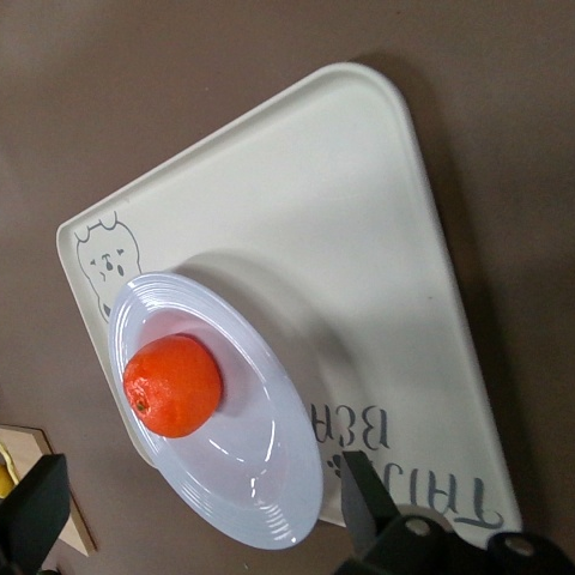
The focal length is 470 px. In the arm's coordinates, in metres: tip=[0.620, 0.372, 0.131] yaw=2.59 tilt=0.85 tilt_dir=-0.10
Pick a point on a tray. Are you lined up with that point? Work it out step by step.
Tray: pixel (330, 215)
Where the gripper would land, going straight down: (384, 326)
Offset right in the picture ~ -0.038 m
Offset up in the picture ~ 0.053 m
Picture right, in the arm's axes = (cos(yaw), sin(yaw)) = (cos(2.59), sin(2.59)) = (-0.852, 0.524)
Picture up, in the arm's axes = (-sin(yaw), cos(yaw)) = (-0.524, -0.852)
Move = offset right * picture right + offset up * picture up = -0.038 * (-0.852, 0.524) + 0.053 * (-0.524, -0.852) = (0.005, -0.065) m
Goal = tip + move = (0.620, 0.372) + (0.005, -0.065) = (0.625, 0.307) m
Length of the move = sqrt(0.005**2 + (-0.065)**2) = 0.065 m
Lined up (within 0.02 m)? 0.065 >= 0.02, so no
